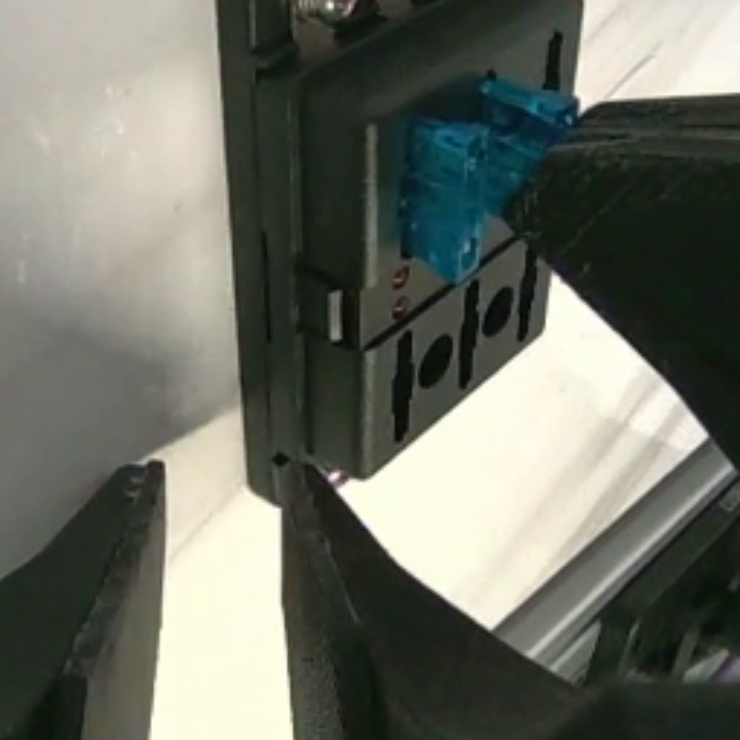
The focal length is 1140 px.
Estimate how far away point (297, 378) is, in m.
0.153
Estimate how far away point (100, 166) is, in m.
0.125
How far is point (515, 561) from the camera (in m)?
0.281
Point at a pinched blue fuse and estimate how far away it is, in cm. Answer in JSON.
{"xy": [468, 166], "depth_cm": 13.1}
